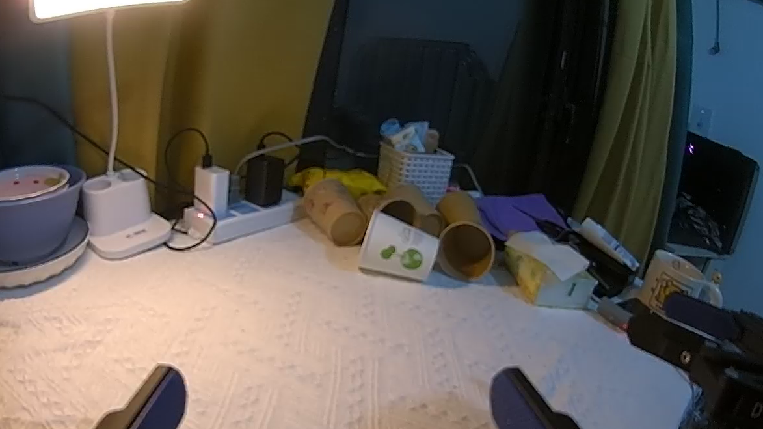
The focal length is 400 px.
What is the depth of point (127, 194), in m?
0.430
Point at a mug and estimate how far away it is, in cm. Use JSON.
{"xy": [668, 275], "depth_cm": 41.1}
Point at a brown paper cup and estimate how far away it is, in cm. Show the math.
Position in the image: (328, 202)
Edge pixels: (318, 226), (354, 200)
Apparent size = √((354 - 318)² + (226 - 200)²) = 44 px
Physical size ≈ 5.7 cm
Depth = focal length · physical size / apparent size = 400 · 5.7 / 44 = 51.8 cm
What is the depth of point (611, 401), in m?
0.293
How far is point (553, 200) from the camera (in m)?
1.096
